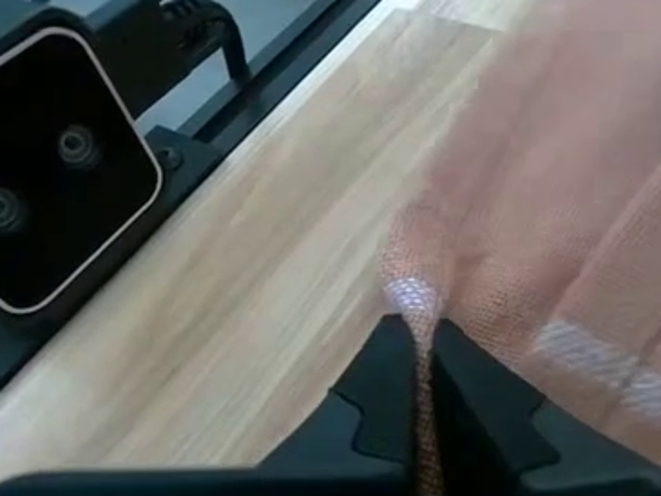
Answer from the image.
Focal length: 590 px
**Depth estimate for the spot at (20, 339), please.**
0.110 m

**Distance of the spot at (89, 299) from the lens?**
0.119 m

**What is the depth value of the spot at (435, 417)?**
0.088 m

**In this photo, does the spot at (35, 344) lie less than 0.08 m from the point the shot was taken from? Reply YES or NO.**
NO

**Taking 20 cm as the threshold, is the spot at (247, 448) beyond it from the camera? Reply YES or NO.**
NO

